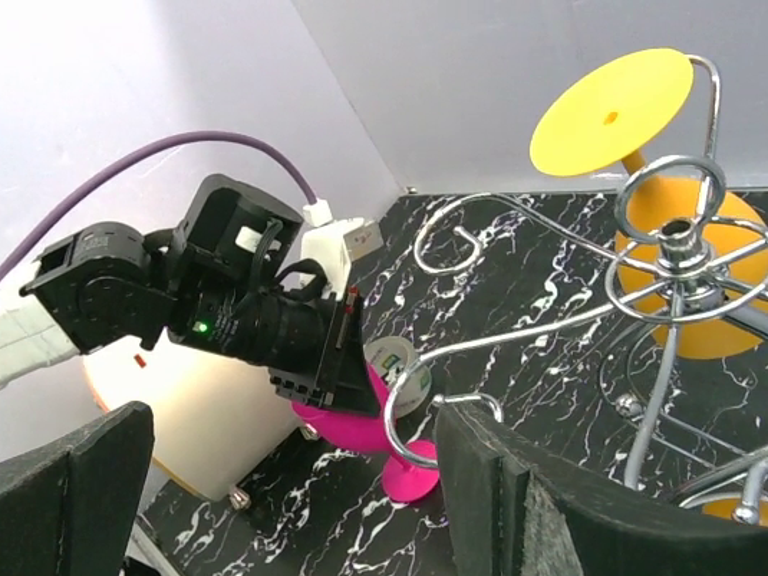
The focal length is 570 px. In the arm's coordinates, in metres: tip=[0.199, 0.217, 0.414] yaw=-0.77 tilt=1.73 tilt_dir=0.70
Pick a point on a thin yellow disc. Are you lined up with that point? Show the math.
Thin yellow disc: pixel (620, 105)
Going straight down, the gripper lands: below the picture
Gap right in the picture ≈ 0.143 m
Gap up in the picture ≈ 0.173 m
Picture right, in the arm's axes = (cos(yaw), sin(yaw)) = (cos(-0.77), sin(-0.77)) = (0.718, -0.696)
Picture up, in the arm's axes = (-sin(yaw), cos(yaw)) = (0.696, 0.718)
Move = gap right × picture right + gap up × picture up = 0.143 × (0.718, -0.696) + 0.173 × (0.696, 0.718) = (0.223, 0.025) m
Target = tip + move = (0.199, 0.217) + (0.223, 0.025) = (0.422, 0.242) m
Length of the move = √(0.223² + 0.025²) = 0.224 m
Lined up (within 0.02 m)? 0.224 ≥ 0.02, so no
